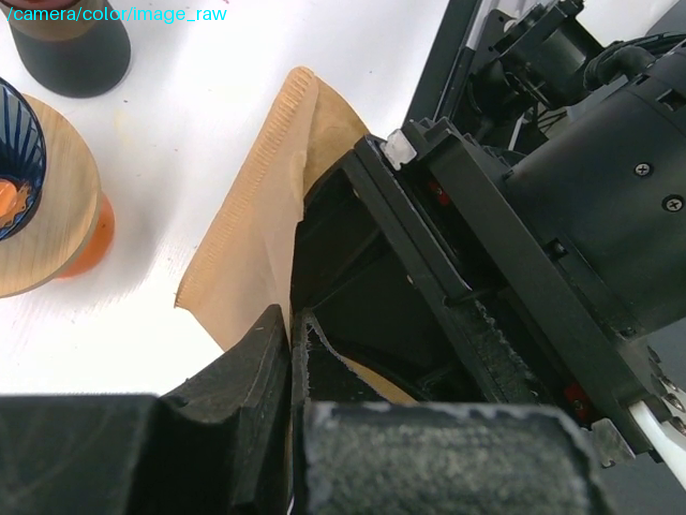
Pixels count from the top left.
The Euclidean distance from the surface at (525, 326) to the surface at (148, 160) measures 0.372 m.
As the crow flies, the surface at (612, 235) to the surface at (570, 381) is 0.035 m.
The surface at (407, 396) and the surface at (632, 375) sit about 0.057 m from each other.
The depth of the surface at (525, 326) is 0.118 m.
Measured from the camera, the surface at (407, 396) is 0.136 m away.
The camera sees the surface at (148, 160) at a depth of 0.401 m.
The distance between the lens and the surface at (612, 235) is 0.112 m.
